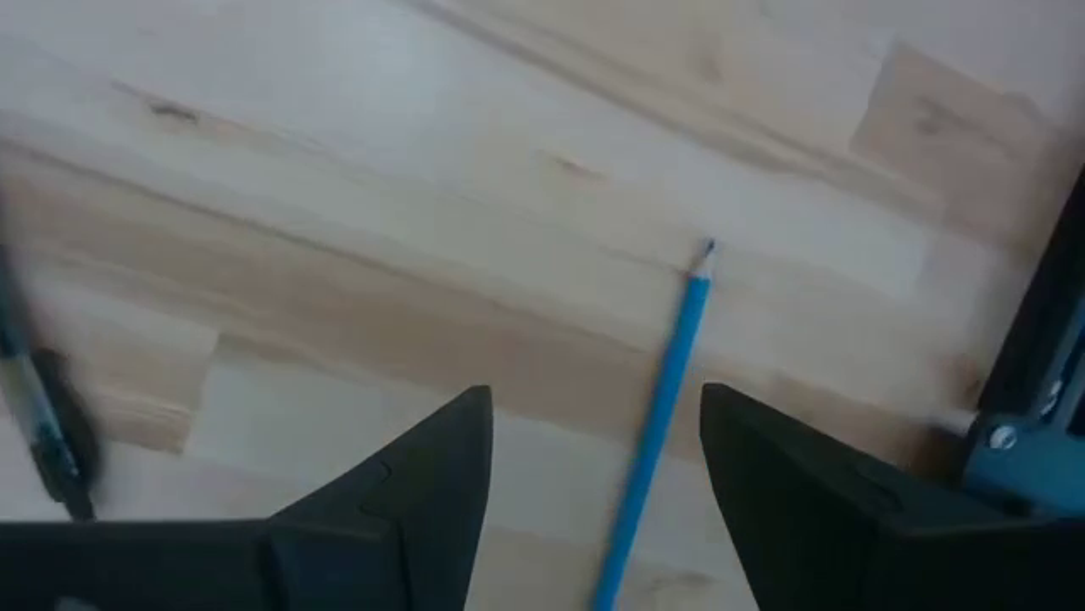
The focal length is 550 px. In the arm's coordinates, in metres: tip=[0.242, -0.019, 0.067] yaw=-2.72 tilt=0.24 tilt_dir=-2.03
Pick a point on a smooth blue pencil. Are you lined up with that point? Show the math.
Smooth blue pencil: pixel (680, 348)
Spot straight below the gripper: (531, 314)
Offset right in the picture ≈ 0.055 m
Offset up in the picture ≈ -0.015 m
Picture right, in the arm's axes = (cos(yaw), sin(yaw)) = (cos(-2.72), sin(-2.72)) = (-0.912, -0.409)
Picture up, in the arm's axes = (-sin(yaw), cos(yaw)) = (0.409, -0.912)
Move = offset right · picture right + offset up · picture up = 0.055 · (-0.912, -0.409) + (-0.015) · (0.409, -0.912) = (-0.056, -0.009) m
New position = tip + move = (0.242, -0.019) + (-0.056, -0.009) = (0.186, -0.028) m
Distance to move = √((-0.056)² + (-0.009)²) = 0.057 m
Lined up (within 0.02 m)? 0.057 ≥ 0.02, so no
